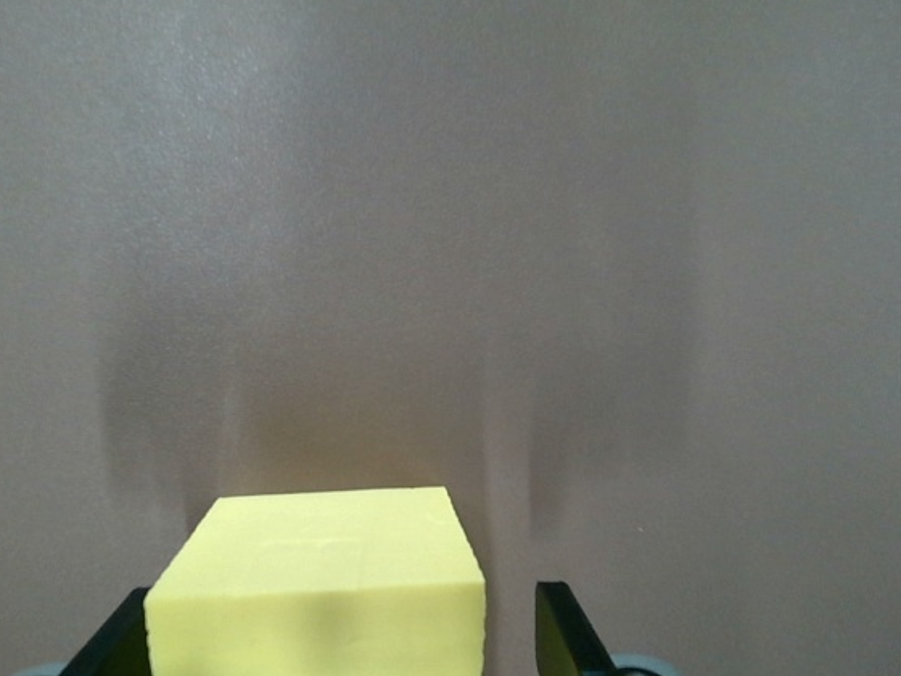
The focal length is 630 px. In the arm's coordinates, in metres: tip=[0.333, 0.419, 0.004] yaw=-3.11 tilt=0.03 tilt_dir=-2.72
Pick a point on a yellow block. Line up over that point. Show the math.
Yellow block: at (316, 618)
Going straight down, the gripper lands at: (351, 594)
Gap right in the image ≈ -0.004 m
Gap up in the image ≈ 0.020 m, after correcting for the viewing angle (in raw pixels, the point is below the landing spot)
Image right, in the arm's axes = (cos(yaw), sin(yaw)) = (cos(-3.11), sin(-3.11)) = (-1.000, -0.032)
Image up, in the arm's axes = (-sin(yaw), cos(yaw)) = (0.032, -1.000)
Move = gap right × image right + gap up × image up = -0.004 × (-1.000, -0.032) + 0.020 × (0.032, -1.000) = (0.005, -0.020) m
Goal = tip + move = (0.333, 0.419) + (0.005, -0.020) = (0.338, 0.399) m
Distance to move = √(0.005² + (-0.020)²) = 0.021 m
Lined up to begin with (within 0.02 m)? 0.021 ≥ 0.02, so no
